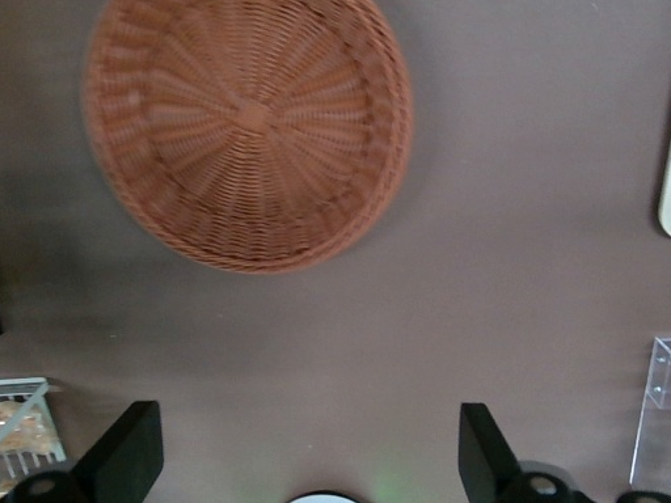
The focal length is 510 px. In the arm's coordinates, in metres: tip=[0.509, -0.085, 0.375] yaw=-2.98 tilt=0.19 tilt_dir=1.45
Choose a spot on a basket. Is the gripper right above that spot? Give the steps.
Basket: at (248, 100)
Where the gripper would land: (355, 177)
Offset right in the image ≈ -0.103 m
Offset up in the image ≈ 0.073 m
Image right, in the arm's axes = (cos(yaw), sin(yaw)) = (cos(-2.98), sin(-2.98)) = (-0.987, -0.161)
Image up, in the arm's axes = (-sin(yaw), cos(yaw)) = (0.161, -0.987)
Move = offset right × image right + offset up × image up = -0.103 × (-0.987, -0.161) + 0.073 × (0.161, -0.987) = (0.113, -0.055) m
New position = tip + move = (0.509, -0.085) + (0.113, -0.055) = (0.622, -0.140) m
Distance to move = √(0.113² + (-0.055)²) = 0.126 m
Lined up (within 0.02 m)? 0.126 ≥ 0.02, so no
